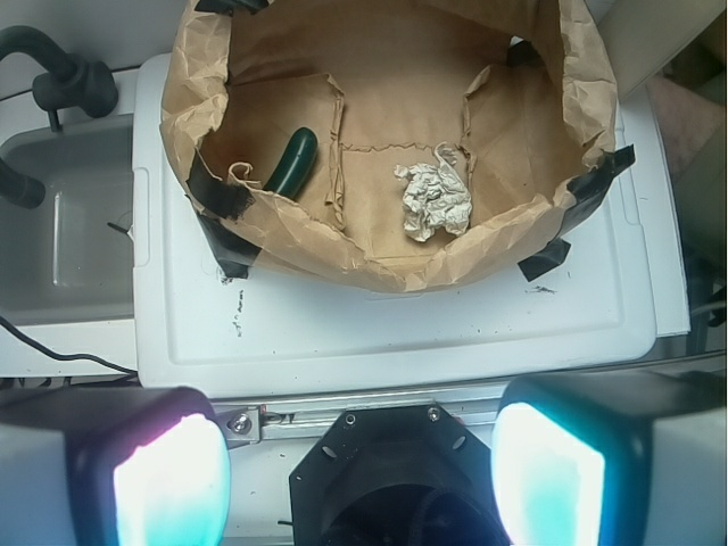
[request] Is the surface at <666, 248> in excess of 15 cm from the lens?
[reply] yes
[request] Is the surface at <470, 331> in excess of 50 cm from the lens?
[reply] no
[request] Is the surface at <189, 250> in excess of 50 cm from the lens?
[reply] no
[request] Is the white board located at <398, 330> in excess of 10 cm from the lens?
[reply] yes
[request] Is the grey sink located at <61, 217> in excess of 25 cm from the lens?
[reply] yes
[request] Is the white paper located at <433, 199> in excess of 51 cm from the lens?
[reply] no
